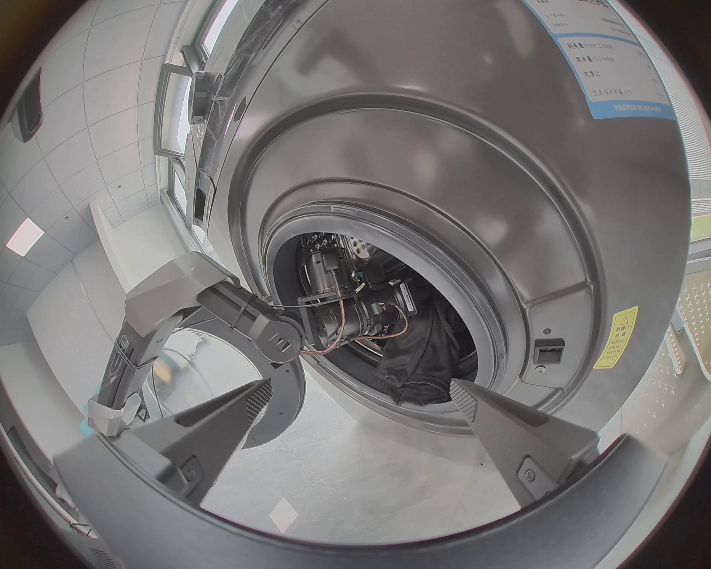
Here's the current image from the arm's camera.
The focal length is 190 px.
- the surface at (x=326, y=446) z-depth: 0.552 m
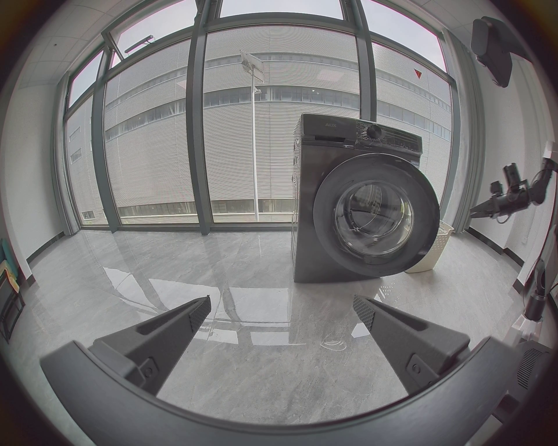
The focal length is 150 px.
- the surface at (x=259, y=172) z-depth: 1.308 m
